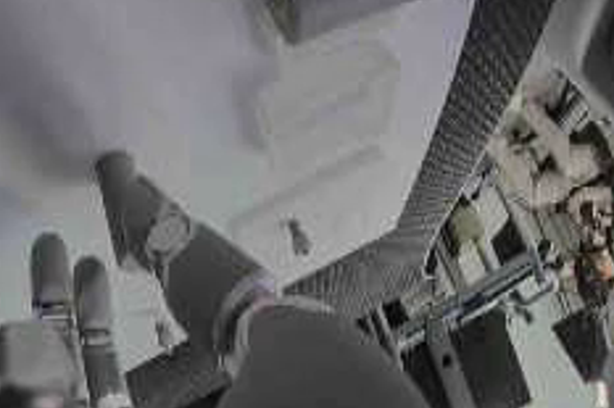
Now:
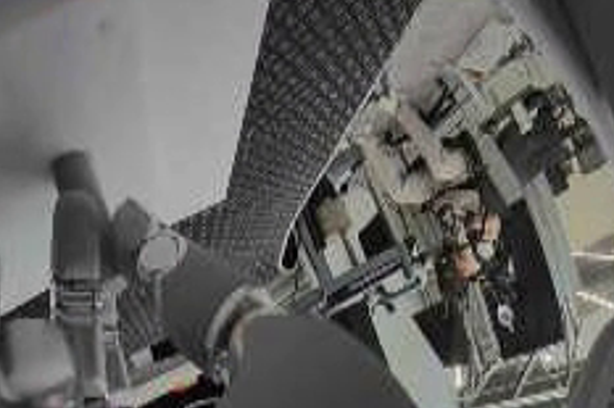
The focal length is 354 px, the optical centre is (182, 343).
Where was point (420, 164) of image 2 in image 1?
[550, 162]
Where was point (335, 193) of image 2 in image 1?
[467, 199]
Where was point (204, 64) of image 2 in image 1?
[399, 170]
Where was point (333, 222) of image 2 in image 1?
[464, 229]
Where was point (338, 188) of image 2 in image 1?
[470, 194]
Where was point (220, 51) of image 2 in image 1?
[406, 163]
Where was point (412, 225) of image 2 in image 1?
[547, 227]
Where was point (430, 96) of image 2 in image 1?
[554, 88]
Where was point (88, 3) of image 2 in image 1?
[366, 160]
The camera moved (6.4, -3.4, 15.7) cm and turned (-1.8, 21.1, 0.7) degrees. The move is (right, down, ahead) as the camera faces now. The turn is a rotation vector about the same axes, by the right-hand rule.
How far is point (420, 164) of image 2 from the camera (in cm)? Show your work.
Match in image 1: (550, 162)
Lens distortion: too large to triangulate
Depth by eye ≈ 202.7 cm
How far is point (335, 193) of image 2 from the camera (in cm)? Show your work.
Match in image 1: (467, 199)
Lens distortion: too large to triangulate
Depth by eye ≈ 119.5 cm
